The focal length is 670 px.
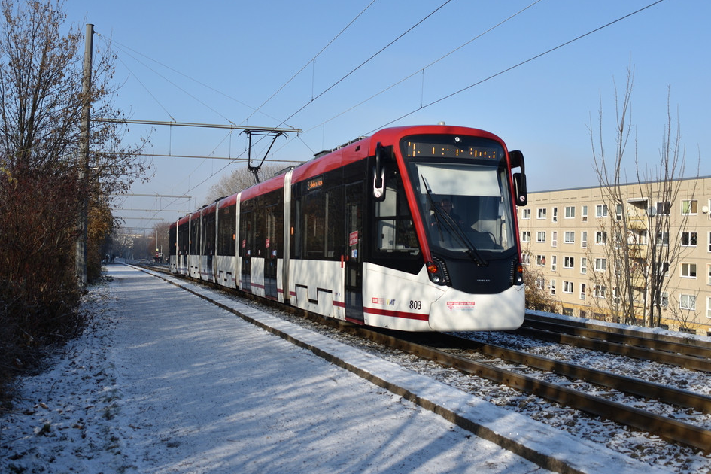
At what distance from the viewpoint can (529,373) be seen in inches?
354

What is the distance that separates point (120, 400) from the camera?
7.18 meters

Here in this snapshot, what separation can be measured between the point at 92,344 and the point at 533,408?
7.32 meters

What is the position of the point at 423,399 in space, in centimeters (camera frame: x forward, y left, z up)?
(680, -69, -164)

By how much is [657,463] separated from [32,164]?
11.3 m

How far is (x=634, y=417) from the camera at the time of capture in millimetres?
6266

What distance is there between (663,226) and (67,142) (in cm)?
1681

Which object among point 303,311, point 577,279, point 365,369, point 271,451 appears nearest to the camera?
point 271,451

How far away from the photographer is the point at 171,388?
784 centimetres

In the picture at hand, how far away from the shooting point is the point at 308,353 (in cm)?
1012

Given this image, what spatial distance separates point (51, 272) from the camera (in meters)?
10.4

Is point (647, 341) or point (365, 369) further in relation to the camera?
point (647, 341)

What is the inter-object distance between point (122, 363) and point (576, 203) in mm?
57286

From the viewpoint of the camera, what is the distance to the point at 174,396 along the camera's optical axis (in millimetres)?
7458

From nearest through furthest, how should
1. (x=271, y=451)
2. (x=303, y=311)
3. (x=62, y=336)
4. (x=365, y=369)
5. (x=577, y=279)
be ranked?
1. (x=271, y=451)
2. (x=365, y=369)
3. (x=62, y=336)
4. (x=303, y=311)
5. (x=577, y=279)

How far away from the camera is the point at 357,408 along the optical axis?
6823mm

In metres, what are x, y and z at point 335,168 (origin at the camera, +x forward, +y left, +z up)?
(13.20, 0.39, 1.35)

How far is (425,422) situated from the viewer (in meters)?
6.22

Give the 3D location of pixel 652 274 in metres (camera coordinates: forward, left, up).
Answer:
(17.98, -7.97, -1.02)

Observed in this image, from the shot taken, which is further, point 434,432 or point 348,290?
point 348,290

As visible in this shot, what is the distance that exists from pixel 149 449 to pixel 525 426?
126 inches

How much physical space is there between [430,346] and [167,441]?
6311mm

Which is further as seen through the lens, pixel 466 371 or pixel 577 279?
pixel 577 279
